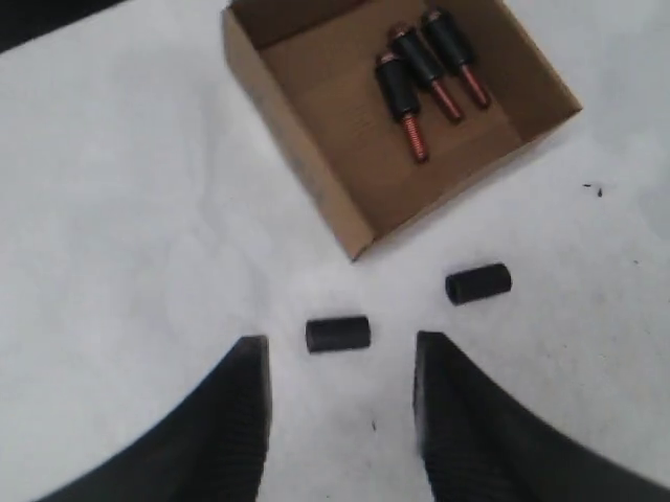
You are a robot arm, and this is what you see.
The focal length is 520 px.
> Distance, the short black cylindrical sleeve near column 337, row 335 to the spot at column 529, row 433? Answer in inches.
A straight line from the short black cylindrical sleeve near column 337, row 335 to the spot at column 529, row 433 would be 7.5 inches long.
> What is the true 3D distance from the spot at column 237, row 26 to the brown cardboard box near column 298, row 130? Answer in inches.
The spot at column 237, row 26 and the brown cardboard box near column 298, row 130 sit about 2.4 inches from each other.
> What's the depth to the short black cylindrical sleeve near column 337, row 335? Answer in inches.
Along the camera's viewing axis, the short black cylindrical sleeve near column 337, row 335 is 10.4 inches out.
> What's the distance to the brown cardboard box near column 298, row 130 from the camera position? Answer in inches.
The distance from the camera to the brown cardboard box near column 298, row 130 comes out to 9.6 inches.
> does the spot at column 236, row 64 exceed 5 inches in distance from the camera
Yes.
> I'd like the distance from the camera to the spot at column 367, row 43. Answer in inches.
In this image, the depth of the spot at column 367, row 43 is roughly 12.3 inches.
> Give me the direct distance from the spot at column 282, row 454 to the spot at column 396, row 252. Answer in inches.
Measured point to point, the spot at column 282, row 454 and the spot at column 396, row 252 are 4.7 inches apart.
> How far off is the spot at column 135, row 146 from the spot at column 367, row 43? Answer in inches.
The distance separating the spot at column 367, row 43 and the spot at column 135, row 146 is roughly 5.8 inches.
